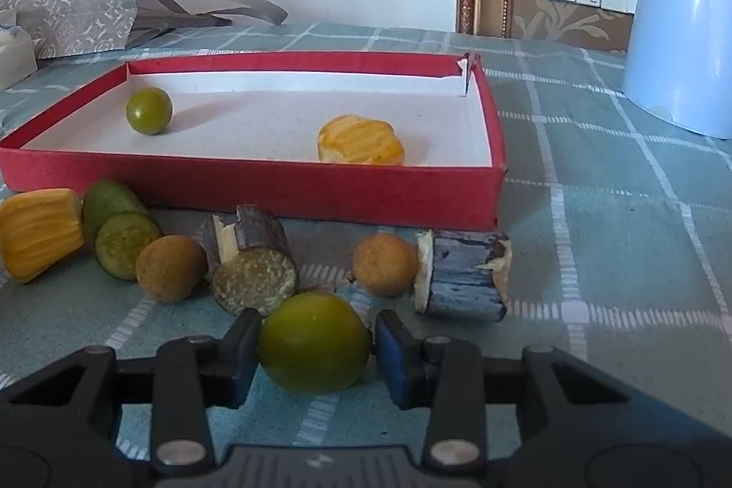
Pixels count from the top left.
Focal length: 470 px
Give your best guess for how wide the green fruit at 313,346 is.
1) 3 cm 2) 1 cm

1)

how far is the red box at 239,140 from the blue kettle at 695,69 in real life
1) 40 cm 2) 10 cm 3) 21 cm 4) 79 cm

1)

When you look at this picture and think about how far things are from the camera, which would you say is nearer, the blue kettle or the grey paper bag?
1) the blue kettle 2) the grey paper bag

1)

How far away does the green fruit at 313,346 sit from the point where this was shot?
1) 51 cm 2) 25 cm 3) 12 cm 4) 103 cm

3)

